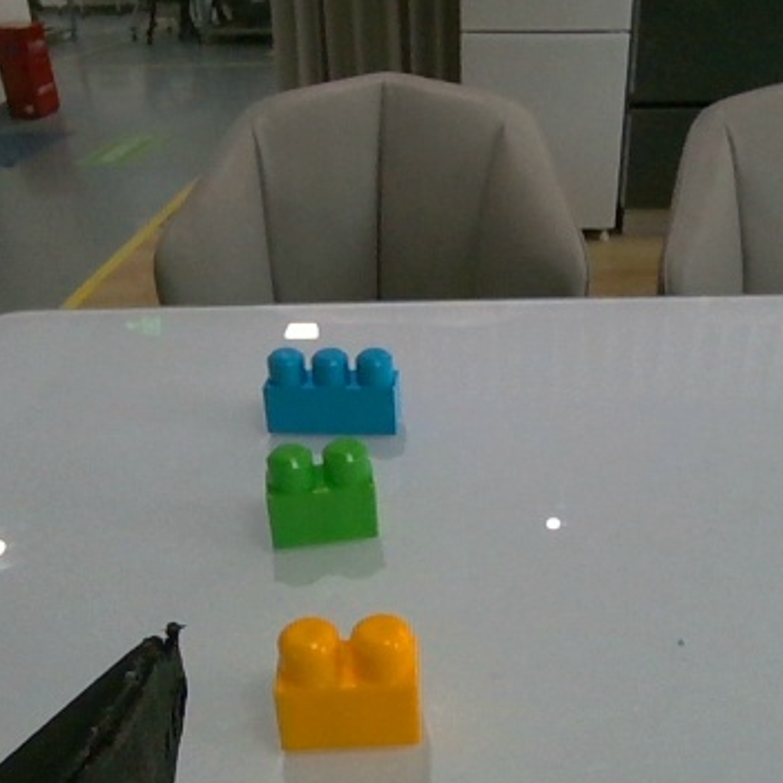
What forward advance puts the fingertips level with the yellow block? [millimetres]
~198 mm
How far do I shift left or right to line up with the yellow block? [millimetres]
Left: 48 mm
in the cam frame, jaws up or down toward the yellow block
Down
